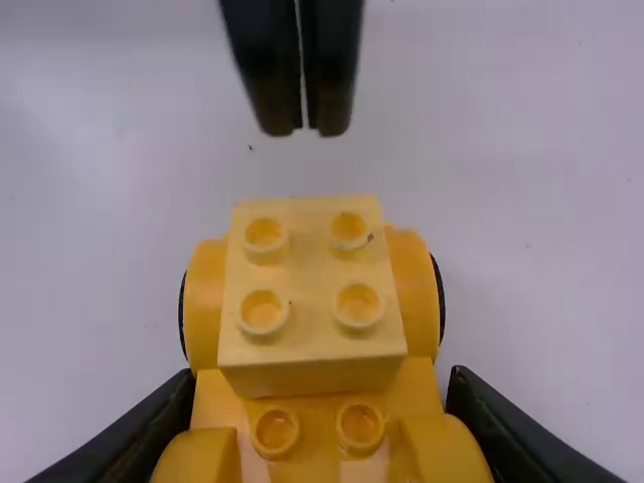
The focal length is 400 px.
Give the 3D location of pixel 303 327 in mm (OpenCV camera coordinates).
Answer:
(-4, 15, 71)

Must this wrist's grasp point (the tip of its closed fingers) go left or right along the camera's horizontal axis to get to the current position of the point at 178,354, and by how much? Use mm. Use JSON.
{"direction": "left", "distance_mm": 41}

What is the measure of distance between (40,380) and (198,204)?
0.234 feet

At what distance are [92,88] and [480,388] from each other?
0.710 feet

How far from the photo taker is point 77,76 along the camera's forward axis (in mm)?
202

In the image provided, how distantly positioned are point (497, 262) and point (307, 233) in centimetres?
7.4

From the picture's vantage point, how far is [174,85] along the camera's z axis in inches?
7.68

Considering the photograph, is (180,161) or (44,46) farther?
(44,46)

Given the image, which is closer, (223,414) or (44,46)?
(223,414)

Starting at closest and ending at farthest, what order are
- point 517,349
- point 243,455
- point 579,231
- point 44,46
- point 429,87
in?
point 243,455 < point 517,349 < point 579,231 < point 429,87 < point 44,46

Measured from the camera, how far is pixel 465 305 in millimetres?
117

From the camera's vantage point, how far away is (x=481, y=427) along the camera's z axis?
0.242 feet

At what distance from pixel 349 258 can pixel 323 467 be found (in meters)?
0.04

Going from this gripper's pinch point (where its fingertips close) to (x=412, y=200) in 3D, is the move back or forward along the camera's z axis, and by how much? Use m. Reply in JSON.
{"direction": "forward", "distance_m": 0.048}

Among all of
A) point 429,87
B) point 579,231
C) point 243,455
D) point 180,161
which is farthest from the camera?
point 429,87

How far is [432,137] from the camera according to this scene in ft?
0.54

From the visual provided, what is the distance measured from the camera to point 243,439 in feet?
0.25

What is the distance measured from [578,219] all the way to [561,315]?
42 millimetres

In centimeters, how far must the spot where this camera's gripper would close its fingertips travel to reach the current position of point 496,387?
4.5

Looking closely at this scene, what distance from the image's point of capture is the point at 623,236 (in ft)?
0.43

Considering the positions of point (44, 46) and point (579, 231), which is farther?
point (44, 46)

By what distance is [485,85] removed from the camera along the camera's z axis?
0.19 meters

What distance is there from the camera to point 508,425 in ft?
0.21

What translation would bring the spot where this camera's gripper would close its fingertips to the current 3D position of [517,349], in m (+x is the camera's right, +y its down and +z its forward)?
(0.053, -0.006, 0.013)

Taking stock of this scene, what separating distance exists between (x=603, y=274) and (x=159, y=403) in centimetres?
13.0

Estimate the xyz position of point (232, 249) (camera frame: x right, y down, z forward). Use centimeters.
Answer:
(-1.9, 0.1, 8.1)

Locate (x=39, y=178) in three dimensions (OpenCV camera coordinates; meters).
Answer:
(-0.112, -0.027, 0.155)
